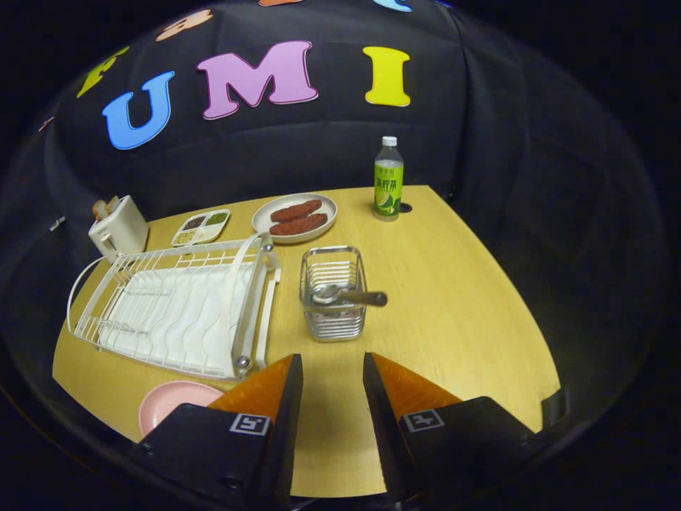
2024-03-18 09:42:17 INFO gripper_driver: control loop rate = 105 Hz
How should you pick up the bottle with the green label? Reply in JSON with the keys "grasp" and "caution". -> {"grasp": "close the jaws around the sides of its body", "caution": "squeeze gently and keep it upright"}
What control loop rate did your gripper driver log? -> 105 Hz
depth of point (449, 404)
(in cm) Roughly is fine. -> 7 cm
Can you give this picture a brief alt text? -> Gripper facing a table of kitchen items
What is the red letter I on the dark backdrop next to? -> The I is yellow, beside the M.
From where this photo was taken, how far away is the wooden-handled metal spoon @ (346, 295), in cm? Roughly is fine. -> 22 cm
